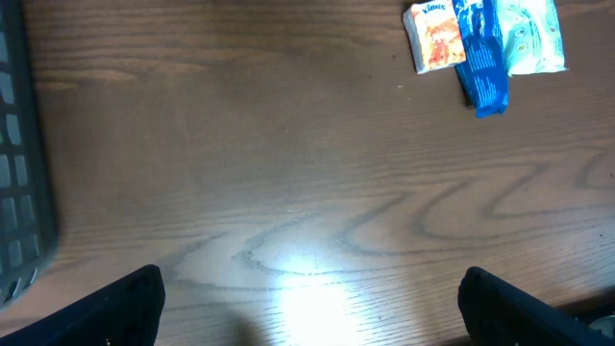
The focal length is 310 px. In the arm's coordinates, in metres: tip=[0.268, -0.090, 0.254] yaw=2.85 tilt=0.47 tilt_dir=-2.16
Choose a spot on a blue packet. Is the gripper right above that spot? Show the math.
Blue packet: at (481, 72)
Going straight down, the gripper lands at: (273, 199)
Offset right in the picture ~ 0.240 m
Offset up in the picture ~ 0.153 m
Picture right, in the arm's axes = (cos(yaw), sin(yaw)) = (cos(2.85), sin(2.85)) = (-0.958, 0.287)
Picture up, in the arm's axes = (-sin(yaw), cos(yaw)) = (-0.287, -0.958)
Move = offset right * picture right + offset up * picture up = 0.240 * (-0.958, 0.287) + 0.153 * (-0.287, -0.958) = (-0.274, -0.078) m
New position = tip + move = (0.268, -0.090) + (-0.274, -0.078) = (-0.006, -0.168) m
Length of the move = sqrt((-0.274)**2 + (-0.078)**2) = 0.285 m
Lined up (within 0.02 m)? 0.285 >= 0.02, so no
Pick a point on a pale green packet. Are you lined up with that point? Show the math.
Pale green packet: at (526, 15)
Going straight down, the gripper lands at: (273, 199)
Offset right in the picture ~ 0.299 m
Offset up in the picture ~ 0.225 m
Picture right, in the arm's axes = (cos(yaw), sin(yaw)) = (cos(2.85), sin(2.85)) = (-0.958, 0.287)
Picture up, in the arm's axes = (-sin(yaw), cos(yaw)) = (-0.287, -0.958)
Move = offset right * picture right + offset up * picture up = 0.299 * (-0.958, 0.287) + 0.225 * (-0.287, -0.958) = (-0.351, -0.130) m
New position = tip + move = (0.268, -0.090) + (-0.351, -0.130) = (-0.083, -0.220) m
Length of the move = sqrt((-0.351)**2 + (-0.130)**2) = 0.374 m
Lined up (within 0.02 m)? 0.374 >= 0.02, so no
